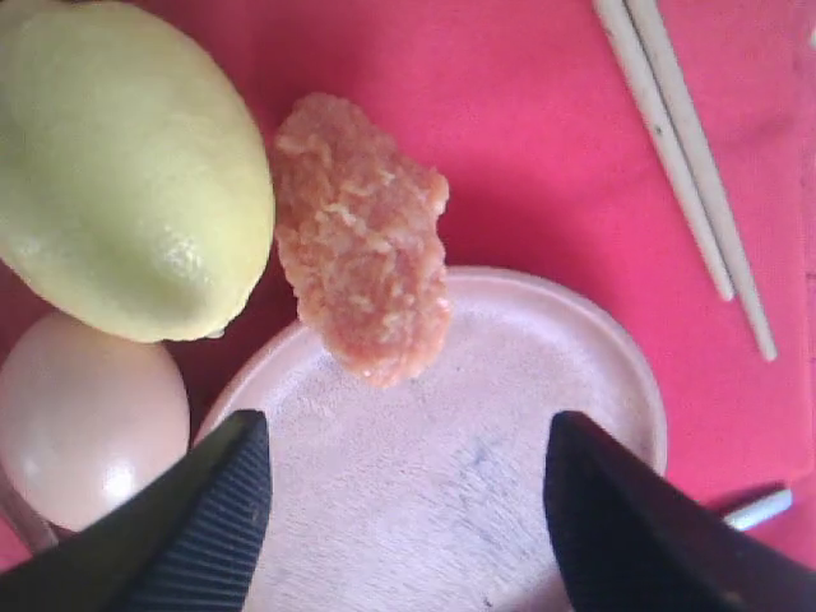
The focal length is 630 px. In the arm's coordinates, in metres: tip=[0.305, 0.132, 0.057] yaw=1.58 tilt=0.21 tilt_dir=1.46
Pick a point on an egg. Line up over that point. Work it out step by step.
Egg: pixel (94, 413)
Spot straight below the gripper: (391, 398)
Gap right in the image ≈ -0.063 m
Gap up in the image ≈ -0.003 m
Image right, in the arm's axes = (cos(yaw), sin(yaw)) = (cos(1.58), sin(1.58)) = (-0.009, 1.000)
Image up, in the arm's axes = (-sin(yaw), cos(yaw)) = (-1.000, -0.009)
Move = gap right * image right + gap up * image up = -0.063 * (-0.009, 1.000) + (-0.003) * (-1.000, -0.009) = (0.004, -0.063) m
Goal = tip + move = (0.305, 0.132) + (0.004, -0.063) = (0.309, 0.069) m
Length of the move = sqrt(0.004^2 + (-0.063)^2) = 0.063 m
Lined up before the move (within 0.02 m)? 0.063 >= 0.02, so no
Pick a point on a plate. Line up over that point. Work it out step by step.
Plate: pixel (409, 509)
Spot straight below the gripper: (391, 398)
Gap right in the image ≈ 0.015 m
Gap up in the image ≈ -0.066 m
Image right, in the arm's axes = (cos(yaw), sin(yaw)) = (cos(1.58), sin(1.58)) = (-0.009, 1.000)
Image up, in the arm's axes = (-sin(yaw), cos(yaw)) = (-1.000, -0.009)
Move = gap right * image right + gap up * image up = 0.015 * (-0.009, 1.000) + (-0.066) * (-1.000, -0.009) = (0.066, 0.016) m
Goal = tip + move = (0.305, 0.132) + (0.066, 0.016) = (0.371, 0.148) m
Length of the move = sqrt(0.066^2 + 0.016^2) = 0.068 m
Lined up before the move (within 0.02 m)? 0.068 >= 0.02, so no
